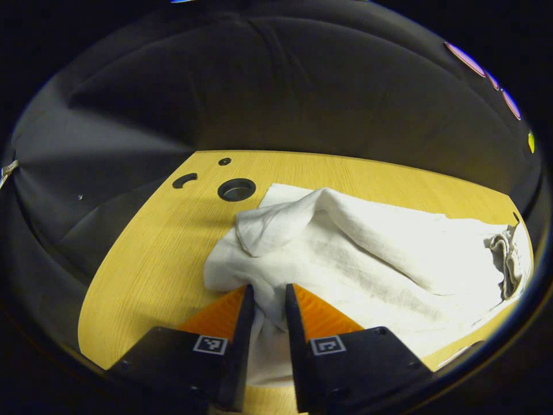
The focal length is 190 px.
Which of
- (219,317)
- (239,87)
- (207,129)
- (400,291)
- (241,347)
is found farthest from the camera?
(207,129)

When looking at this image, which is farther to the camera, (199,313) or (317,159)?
(317,159)

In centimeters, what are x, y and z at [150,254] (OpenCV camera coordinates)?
(-13.6, 5.7, 16.0)

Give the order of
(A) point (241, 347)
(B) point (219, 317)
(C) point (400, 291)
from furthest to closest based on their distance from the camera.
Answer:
(C) point (400, 291)
(B) point (219, 317)
(A) point (241, 347)

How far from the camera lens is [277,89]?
20.0cm

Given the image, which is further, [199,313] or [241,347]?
[199,313]

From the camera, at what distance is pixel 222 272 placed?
5.60 inches

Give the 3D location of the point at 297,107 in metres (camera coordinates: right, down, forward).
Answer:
(0.031, -0.161, 0.226)

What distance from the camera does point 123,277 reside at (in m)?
0.131

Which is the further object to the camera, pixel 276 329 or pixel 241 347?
pixel 276 329

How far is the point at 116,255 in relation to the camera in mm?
152

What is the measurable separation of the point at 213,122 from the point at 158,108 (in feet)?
0.352

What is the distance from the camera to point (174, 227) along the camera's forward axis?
192 millimetres

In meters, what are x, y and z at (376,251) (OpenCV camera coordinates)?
(0.082, 0.040, 0.131)

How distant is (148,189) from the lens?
0.344 metres

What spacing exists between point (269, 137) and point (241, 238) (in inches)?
8.42

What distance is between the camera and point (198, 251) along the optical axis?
0.549 feet

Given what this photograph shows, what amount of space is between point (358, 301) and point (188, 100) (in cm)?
34.9

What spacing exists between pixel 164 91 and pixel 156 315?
0.328 metres

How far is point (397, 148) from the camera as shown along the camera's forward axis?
0.846 feet

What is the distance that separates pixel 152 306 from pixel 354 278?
0.178 meters

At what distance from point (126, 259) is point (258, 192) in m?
0.194

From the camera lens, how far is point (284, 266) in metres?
0.146
